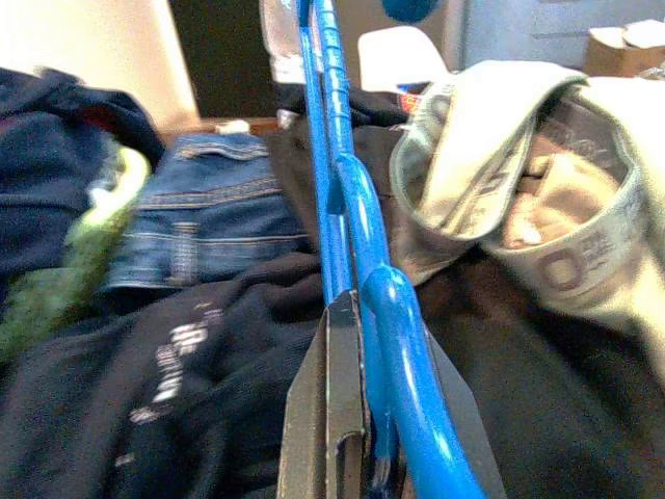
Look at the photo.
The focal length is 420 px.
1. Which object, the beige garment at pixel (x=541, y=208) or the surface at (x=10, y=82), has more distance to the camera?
I'd go with the surface at (x=10, y=82).
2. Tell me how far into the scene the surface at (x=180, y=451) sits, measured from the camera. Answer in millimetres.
169 mm or so.
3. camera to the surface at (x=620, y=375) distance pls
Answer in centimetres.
The camera is 16.7 cm from the surface at (x=620, y=375).
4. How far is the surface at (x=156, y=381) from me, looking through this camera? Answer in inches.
Roughly 7.6 in from the viewpoint.
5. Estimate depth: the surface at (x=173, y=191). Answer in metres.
The camera is 0.302 m from the surface at (x=173, y=191).
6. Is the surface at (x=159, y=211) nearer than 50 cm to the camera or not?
yes
